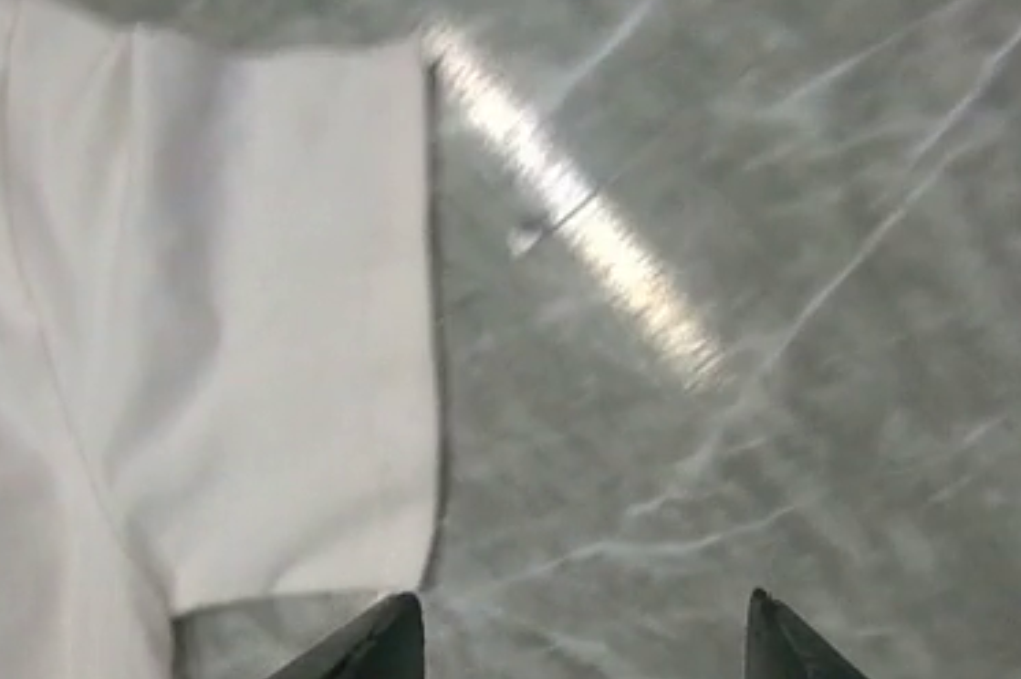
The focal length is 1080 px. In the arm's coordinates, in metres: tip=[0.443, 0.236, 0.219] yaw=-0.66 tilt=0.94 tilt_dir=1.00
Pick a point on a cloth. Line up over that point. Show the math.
Cloth: pixel (78, 329)
Where the gripper would land: (684, 582)
Offset right in the image ~ -0.217 m
Offset up in the image ~ 0.089 m
Image right, in the arm's axes = (cos(yaw), sin(yaw)) = (cos(-0.66), sin(-0.66)) = (0.790, -0.613)
Image up, in the arm's axes = (-sin(yaw), cos(yaw)) = (0.613, 0.790)
Move = offset right * image right + offset up * image up = -0.217 * (0.790, -0.613) + 0.089 * (0.613, 0.790) = (-0.117, 0.203) m
Target = tip + move = (0.443, 0.236) + (-0.117, 0.203) = (0.326, 0.439) m
Distance to move = sqrt((-0.117)**2 + 0.203**2) = 0.234 m
Lined up before moving (within 0.02 m)? 0.234 >= 0.02, so no
